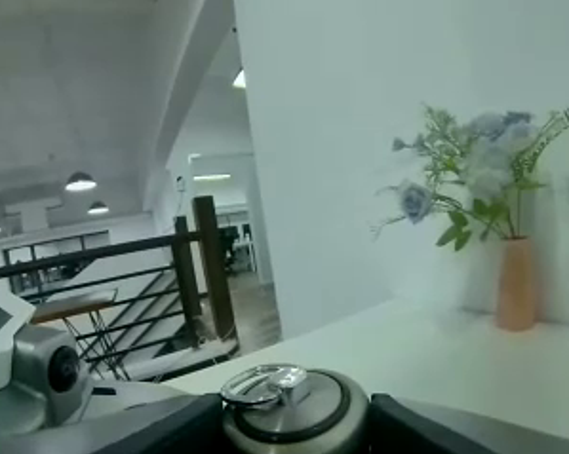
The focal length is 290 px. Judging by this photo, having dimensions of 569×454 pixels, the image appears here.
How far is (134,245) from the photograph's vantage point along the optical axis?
195.2cm

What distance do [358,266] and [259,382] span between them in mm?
608

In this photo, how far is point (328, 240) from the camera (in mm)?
773

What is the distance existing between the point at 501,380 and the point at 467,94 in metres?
0.411

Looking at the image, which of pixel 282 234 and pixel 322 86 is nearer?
pixel 322 86

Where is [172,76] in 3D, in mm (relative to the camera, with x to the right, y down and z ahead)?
(-892, -1211, 2110)

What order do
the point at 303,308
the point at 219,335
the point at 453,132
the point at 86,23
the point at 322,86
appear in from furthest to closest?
the point at 86,23
the point at 219,335
the point at 303,308
the point at 322,86
the point at 453,132

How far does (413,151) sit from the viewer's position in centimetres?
37.6

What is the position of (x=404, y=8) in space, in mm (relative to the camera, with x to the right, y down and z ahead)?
(221, -418, 454)

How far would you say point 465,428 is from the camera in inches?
2.45

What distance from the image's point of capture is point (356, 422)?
0.279 ft

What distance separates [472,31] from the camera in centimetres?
35.8

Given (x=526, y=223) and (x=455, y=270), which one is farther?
(x=455, y=270)

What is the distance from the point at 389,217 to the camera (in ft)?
1.879

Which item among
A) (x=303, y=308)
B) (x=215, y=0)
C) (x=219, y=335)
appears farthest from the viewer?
(x=219, y=335)

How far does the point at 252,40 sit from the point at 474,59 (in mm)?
896

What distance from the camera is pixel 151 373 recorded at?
181.9 centimetres

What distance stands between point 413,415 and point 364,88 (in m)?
0.634

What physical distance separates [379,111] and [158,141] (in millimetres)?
3348

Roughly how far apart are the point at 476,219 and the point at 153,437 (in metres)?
0.398

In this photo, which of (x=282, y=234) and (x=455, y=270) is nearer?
(x=455, y=270)

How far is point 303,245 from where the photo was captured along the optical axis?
0.888m

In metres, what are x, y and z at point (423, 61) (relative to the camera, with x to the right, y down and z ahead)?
(0.243, -0.299, 0.448)
